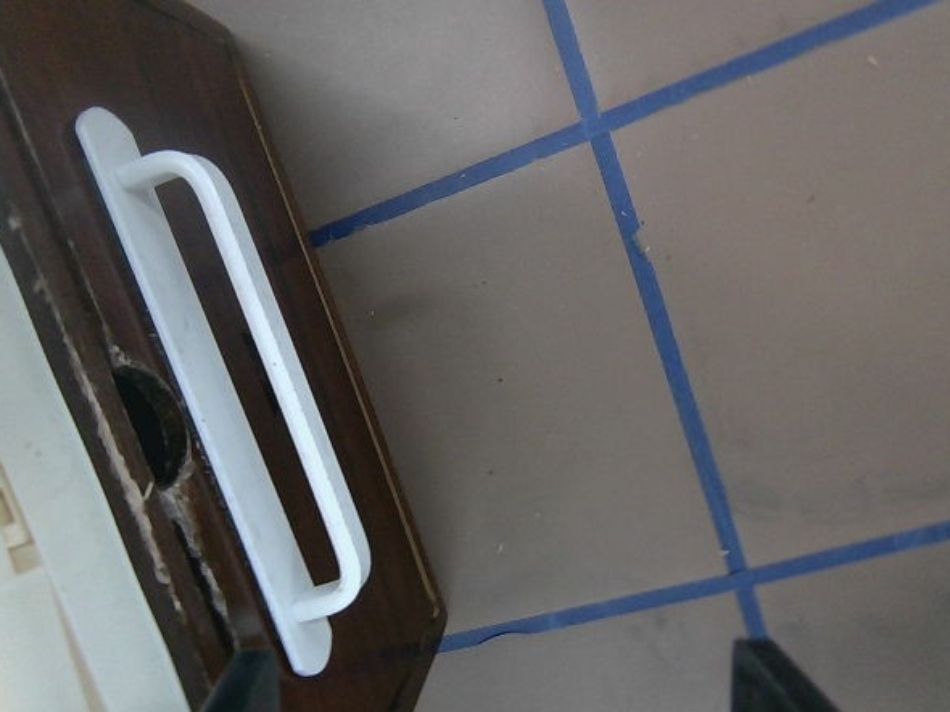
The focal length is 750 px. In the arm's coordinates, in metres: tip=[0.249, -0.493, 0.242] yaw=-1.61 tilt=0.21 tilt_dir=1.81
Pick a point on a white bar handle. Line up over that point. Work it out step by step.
White bar handle: at (128, 176)
Where the gripper would land: (563, 424)
Gap right in the picture ≈ -0.130 m
Gap up in the picture ≈ 0.114 m
Picture right, in the arm's axes = (cos(yaw), sin(yaw)) = (cos(-1.61), sin(-1.61)) = (-0.039, -0.999)
Picture up, in the arm's axes = (-sin(yaw), cos(yaw)) = (0.999, -0.039)
Move = gap right × picture right + gap up × picture up = -0.130 × (-0.039, -0.999) + 0.114 × (0.999, -0.039) = (0.119, 0.125) m
New position = tip + move = (0.249, -0.493) + (0.119, 0.125) = (0.368, -0.368) m
Length of the move = √(0.119² + 0.125²) = 0.173 m
Lined up to begin with (within 0.02 m)? 0.173 ≥ 0.02, so no
